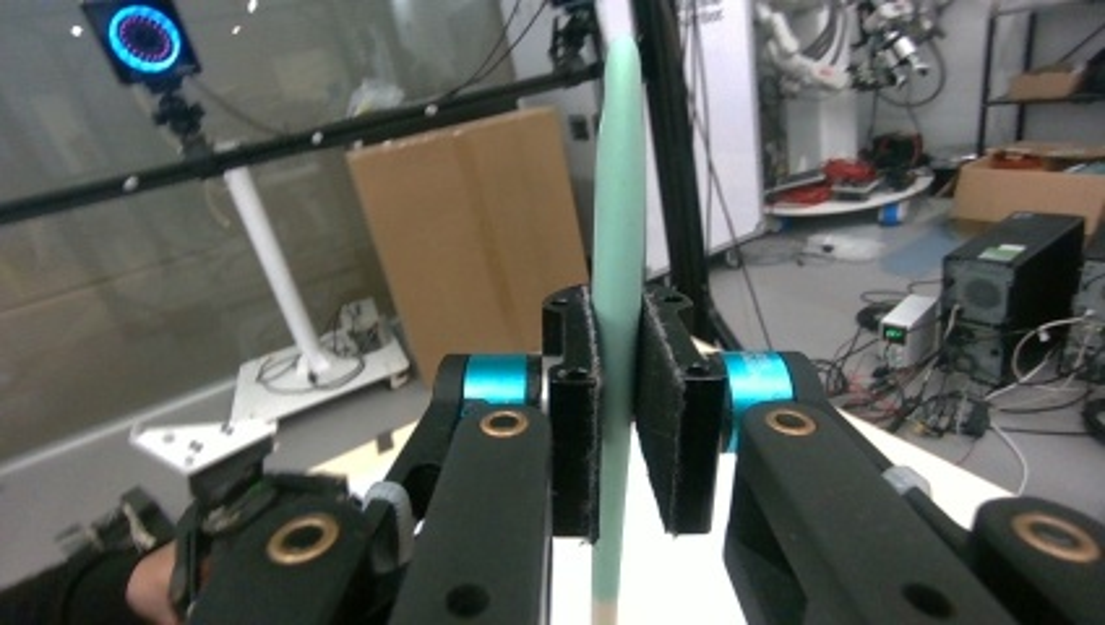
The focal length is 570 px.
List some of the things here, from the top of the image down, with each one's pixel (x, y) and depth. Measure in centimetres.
- brown cardboard box: [1061, 82], 235.4 cm
- brown cardboard box: [983, 194], 223.8 cm
- brown cardboard box: [475, 225], 199.9 cm
- black computer tower: [1020, 274], 139.6 cm
- white power adapter: [908, 332], 160.6 cm
- white metal stand: [360, 350], 229.2 cm

